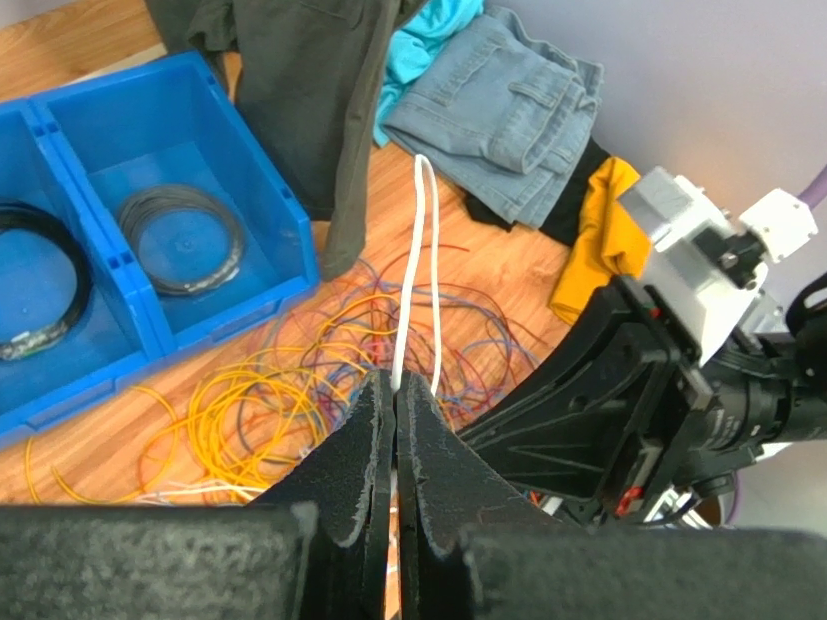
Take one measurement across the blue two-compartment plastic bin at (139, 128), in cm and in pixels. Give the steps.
True size: about 24.7 cm
Opposite edges: (15, 101), (144, 373)
Size in pixels = sqrt((144 - 15)^2 + (373 - 101)^2) = 301 px
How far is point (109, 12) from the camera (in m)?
0.730
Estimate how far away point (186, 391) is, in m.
0.578
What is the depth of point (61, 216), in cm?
59.0
